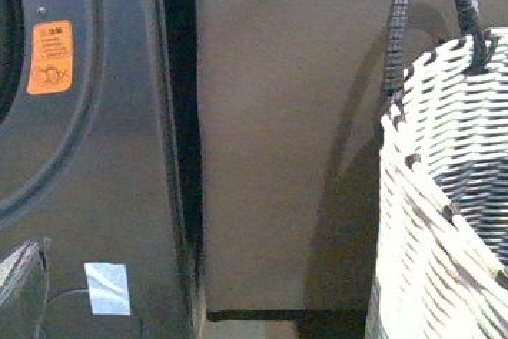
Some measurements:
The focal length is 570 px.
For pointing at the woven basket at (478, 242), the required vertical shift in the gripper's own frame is down.
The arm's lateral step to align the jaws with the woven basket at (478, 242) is 3.7 in to the right.
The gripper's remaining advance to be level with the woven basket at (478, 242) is 3.7 in.
